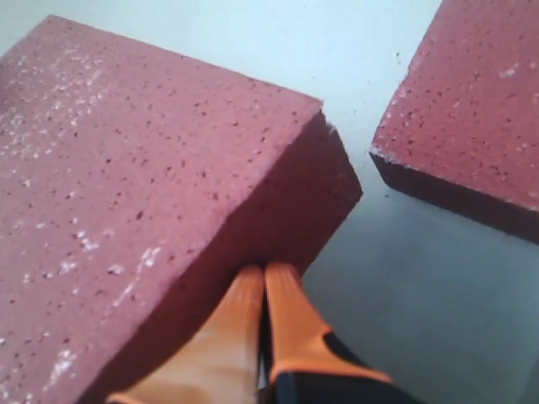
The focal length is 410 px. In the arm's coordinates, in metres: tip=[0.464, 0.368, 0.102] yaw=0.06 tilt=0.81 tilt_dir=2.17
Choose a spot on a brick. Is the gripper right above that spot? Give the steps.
Brick: pixel (456, 143)
Spot straight below the gripper: (367, 308)
Error right in the picture ≈ 0.053 m
Error up in the picture ≈ 0.067 m
Picture right, in the arm's axes = (cos(yaw), sin(yaw)) = (cos(0.06), sin(0.06)) = (0.998, 0.060)
Picture up, in the arm's axes = (-sin(yaw), cos(yaw)) = (-0.060, 0.998)
Move = error right × picture right + error up × picture up = 0.053 × (0.998, 0.060) + 0.067 × (-0.060, 0.998) = (0.049, 0.070) m
Goal = tip + move = (0.464, 0.368) + (0.049, 0.070) = (0.513, 0.438) m
Distance to move = √(0.049² + 0.070²) = 0.085 m
Lined up (within 0.02 m)? 0.085 ≥ 0.02, so no
